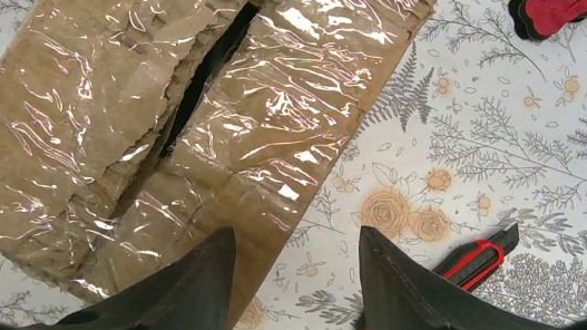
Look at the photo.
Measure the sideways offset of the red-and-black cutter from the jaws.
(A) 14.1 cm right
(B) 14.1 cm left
A
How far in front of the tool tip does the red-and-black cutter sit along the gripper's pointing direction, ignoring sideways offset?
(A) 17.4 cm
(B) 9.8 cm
B
